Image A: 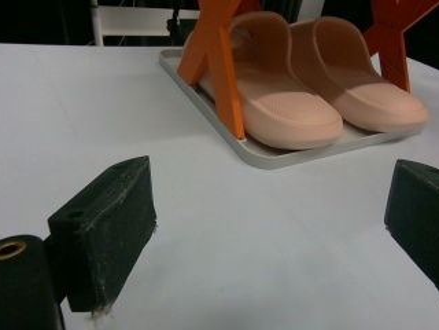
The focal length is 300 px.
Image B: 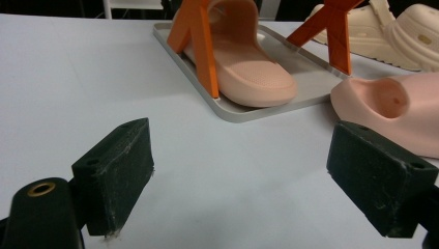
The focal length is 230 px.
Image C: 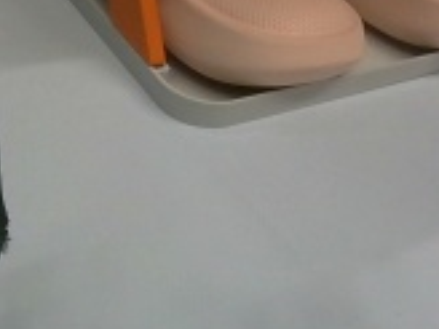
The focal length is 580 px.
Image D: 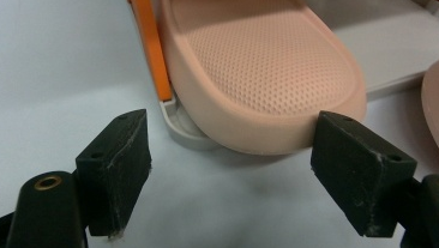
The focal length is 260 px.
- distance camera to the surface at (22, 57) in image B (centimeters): 25
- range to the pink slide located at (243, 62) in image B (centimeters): 25
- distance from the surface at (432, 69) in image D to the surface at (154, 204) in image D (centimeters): 16
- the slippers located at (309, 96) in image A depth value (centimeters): 26
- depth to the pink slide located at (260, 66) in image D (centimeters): 12
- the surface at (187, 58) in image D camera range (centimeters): 12
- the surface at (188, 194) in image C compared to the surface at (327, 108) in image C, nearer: surface at (188, 194) in image C
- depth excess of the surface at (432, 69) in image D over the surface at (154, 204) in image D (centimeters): 2
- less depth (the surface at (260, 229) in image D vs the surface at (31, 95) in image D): surface at (260, 229) in image D
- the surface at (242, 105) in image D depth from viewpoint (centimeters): 11
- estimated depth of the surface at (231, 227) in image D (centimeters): 12
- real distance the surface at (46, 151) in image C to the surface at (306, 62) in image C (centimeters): 10
